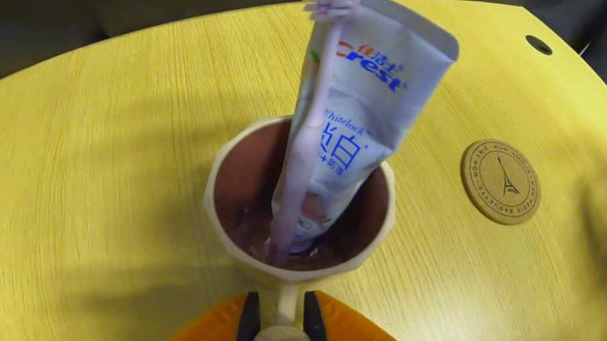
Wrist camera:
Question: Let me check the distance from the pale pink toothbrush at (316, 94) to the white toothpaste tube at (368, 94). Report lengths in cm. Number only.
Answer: 1.7

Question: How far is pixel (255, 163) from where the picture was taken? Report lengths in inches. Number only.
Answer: 5.7

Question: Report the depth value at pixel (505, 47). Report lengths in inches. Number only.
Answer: 14.1

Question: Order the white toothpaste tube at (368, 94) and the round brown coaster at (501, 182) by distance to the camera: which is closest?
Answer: white toothpaste tube

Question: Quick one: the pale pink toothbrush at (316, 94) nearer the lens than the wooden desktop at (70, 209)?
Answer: Yes.

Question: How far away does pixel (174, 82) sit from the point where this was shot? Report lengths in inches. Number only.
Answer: 10.4

